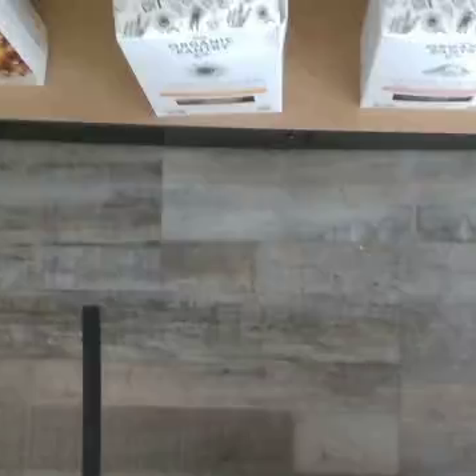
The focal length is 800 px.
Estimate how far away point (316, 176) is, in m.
0.83
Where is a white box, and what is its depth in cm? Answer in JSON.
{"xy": [202, 54], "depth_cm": 61.4}
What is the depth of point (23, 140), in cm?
84.1
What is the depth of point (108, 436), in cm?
82.4
